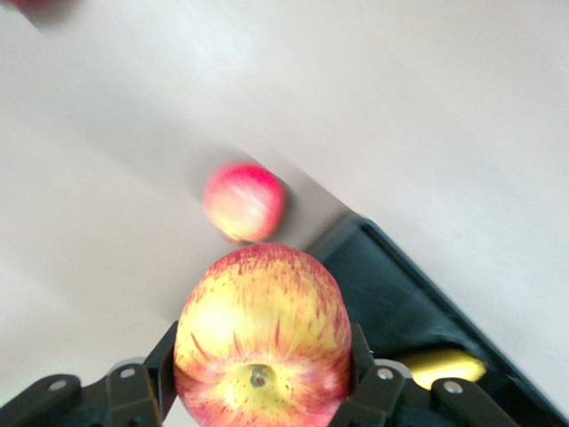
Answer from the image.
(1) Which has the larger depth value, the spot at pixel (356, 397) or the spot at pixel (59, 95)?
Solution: spot at pixel (59, 95)
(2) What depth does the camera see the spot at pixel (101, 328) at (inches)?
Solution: 17.1
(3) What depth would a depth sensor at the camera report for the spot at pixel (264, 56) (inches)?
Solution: 14.2
